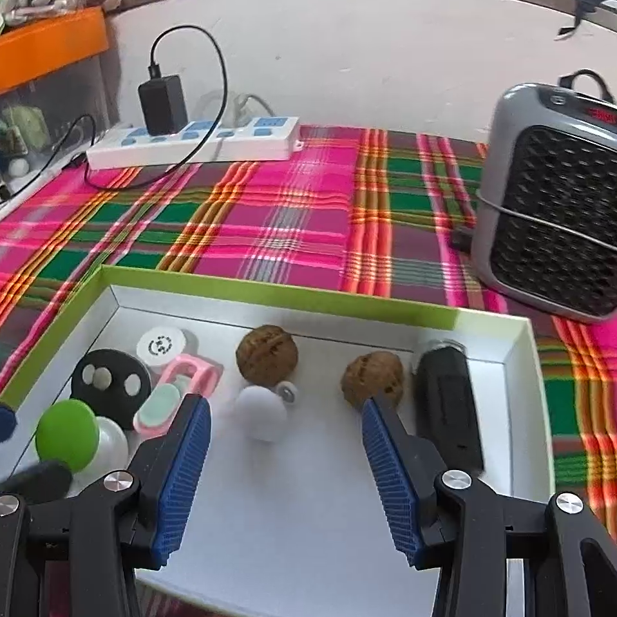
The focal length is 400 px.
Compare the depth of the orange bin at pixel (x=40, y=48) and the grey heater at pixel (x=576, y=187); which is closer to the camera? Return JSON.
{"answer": "grey heater"}

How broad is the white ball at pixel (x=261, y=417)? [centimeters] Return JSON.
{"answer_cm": 2.3}

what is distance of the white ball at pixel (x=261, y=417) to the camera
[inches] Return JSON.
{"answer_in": 6.3}

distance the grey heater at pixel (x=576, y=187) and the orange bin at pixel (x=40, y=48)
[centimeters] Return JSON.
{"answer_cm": 57.0}

